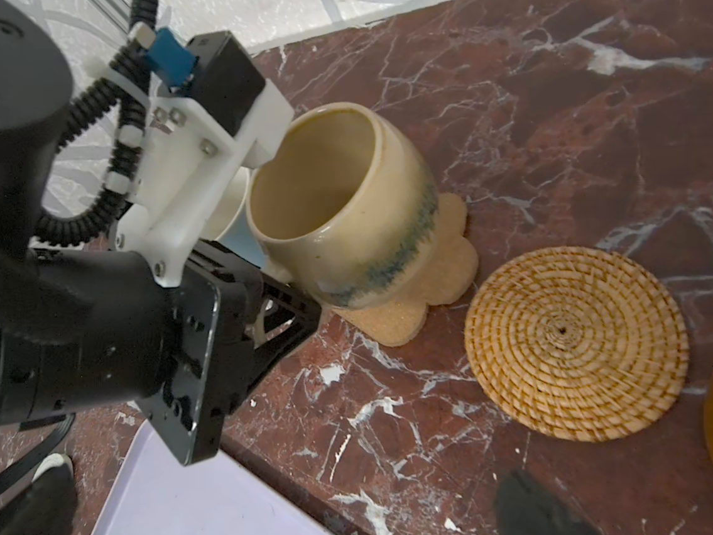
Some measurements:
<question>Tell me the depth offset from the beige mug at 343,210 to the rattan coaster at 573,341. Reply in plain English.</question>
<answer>Subtracting the depth of the beige mug at 343,210 from that of the rattan coaster at 573,341 gives 7.6 cm.</answer>
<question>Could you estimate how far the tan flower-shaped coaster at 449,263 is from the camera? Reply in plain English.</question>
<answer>The distance from the camera to the tan flower-shaped coaster at 449,263 is 32.1 cm.</answer>
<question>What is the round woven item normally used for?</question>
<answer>Resting cups or hot dishes on</answer>
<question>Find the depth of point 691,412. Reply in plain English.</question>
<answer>The scene depth at point 691,412 is 24.3 cm.</answer>
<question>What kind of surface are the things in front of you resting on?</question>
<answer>A reddish-brown marble-patterned surface with white veins</answer>
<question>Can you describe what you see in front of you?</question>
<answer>A glossy cream ceramic cup with a blue-green band sits on a tan, scalloped coaster, with a round woven coaster beside it. Black and white gripper parts with a coiled cable fill the left side, partly hiding a pale blue item behind the cup. A pale lavender tray-like object is at the bottom, and a bit of something orange shows at the right edge.</answer>
